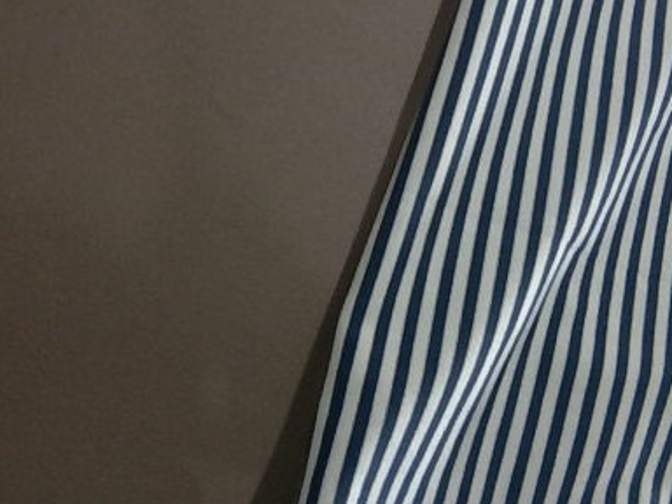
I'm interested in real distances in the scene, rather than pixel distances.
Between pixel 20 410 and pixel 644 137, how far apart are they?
0.179 metres

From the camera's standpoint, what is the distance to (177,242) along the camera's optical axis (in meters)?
0.183

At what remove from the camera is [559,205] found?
22.0 cm

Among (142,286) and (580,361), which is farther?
(580,361)

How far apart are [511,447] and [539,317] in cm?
3.5

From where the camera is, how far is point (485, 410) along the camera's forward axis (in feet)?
0.706

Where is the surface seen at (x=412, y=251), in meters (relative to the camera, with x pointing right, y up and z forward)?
(0.019, 0.000, 0.204)

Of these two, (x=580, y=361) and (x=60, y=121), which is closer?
(x=60, y=121)

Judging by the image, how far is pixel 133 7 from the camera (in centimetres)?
17.9

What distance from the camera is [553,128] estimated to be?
0.724 feet

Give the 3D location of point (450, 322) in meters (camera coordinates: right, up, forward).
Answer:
(0.029, -0.018, 0.207)

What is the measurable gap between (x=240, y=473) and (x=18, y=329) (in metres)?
0.058

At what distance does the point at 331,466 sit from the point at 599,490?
0.083m

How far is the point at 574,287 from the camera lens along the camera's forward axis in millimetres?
226

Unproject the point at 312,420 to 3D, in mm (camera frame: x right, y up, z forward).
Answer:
(-6, -40, 195)

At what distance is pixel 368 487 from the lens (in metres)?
0.198

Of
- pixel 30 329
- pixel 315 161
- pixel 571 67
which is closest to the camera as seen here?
pixel 30 329

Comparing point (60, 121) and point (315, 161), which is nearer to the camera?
point (60, 121)

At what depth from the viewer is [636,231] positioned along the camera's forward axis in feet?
0.767

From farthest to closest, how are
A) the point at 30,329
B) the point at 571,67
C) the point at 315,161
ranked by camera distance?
the point at 571,67, the point at 315,161, the point at 30,329

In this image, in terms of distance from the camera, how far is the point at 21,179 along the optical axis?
0.172 m

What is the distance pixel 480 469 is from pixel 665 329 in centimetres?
7.1
